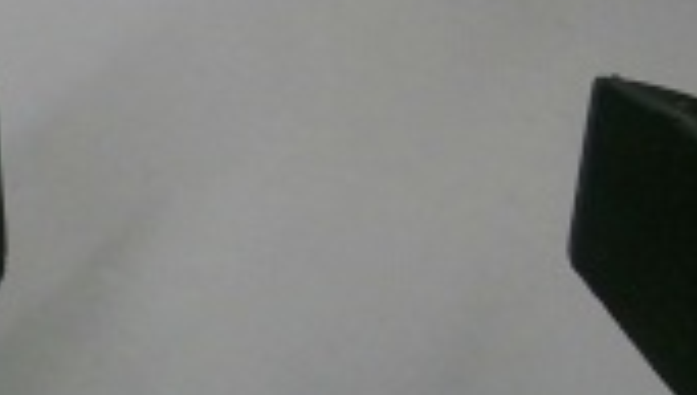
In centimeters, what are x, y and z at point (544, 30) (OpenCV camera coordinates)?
(5.2, -4.6, 24.9)

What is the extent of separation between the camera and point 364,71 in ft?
0.694

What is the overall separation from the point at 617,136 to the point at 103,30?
112 mm

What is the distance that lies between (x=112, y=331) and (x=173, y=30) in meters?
0.069

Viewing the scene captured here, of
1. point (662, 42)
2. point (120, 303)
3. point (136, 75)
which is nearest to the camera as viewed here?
point (120, 303)

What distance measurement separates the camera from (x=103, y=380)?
0.503 ft

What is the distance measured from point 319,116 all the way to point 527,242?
5.7 cm

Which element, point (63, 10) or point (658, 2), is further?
point (658, 2)

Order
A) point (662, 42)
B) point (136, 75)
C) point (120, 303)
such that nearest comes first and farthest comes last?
1. point (120, 303)
2. point (136, 75)
3. point (662, 42)

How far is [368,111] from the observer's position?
0.681 ft

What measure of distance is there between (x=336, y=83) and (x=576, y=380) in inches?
3.27

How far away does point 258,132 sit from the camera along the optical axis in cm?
19.0

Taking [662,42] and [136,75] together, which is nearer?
[136,75]

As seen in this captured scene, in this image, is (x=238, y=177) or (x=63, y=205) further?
(x=238, y=177)

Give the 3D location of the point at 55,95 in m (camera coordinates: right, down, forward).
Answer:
(-0.059, -0.020, 0.170)

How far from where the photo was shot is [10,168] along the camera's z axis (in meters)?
0.159

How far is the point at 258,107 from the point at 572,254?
84mm

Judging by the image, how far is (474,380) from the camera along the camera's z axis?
19.2 centimetres

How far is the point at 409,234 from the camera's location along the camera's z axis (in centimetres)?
19.9

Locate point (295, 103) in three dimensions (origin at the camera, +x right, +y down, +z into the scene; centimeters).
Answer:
(-1.2, -2.1, 19.8)

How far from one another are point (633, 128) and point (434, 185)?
0.104m

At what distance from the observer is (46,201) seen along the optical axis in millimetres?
160

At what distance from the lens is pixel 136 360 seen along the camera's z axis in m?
0.158
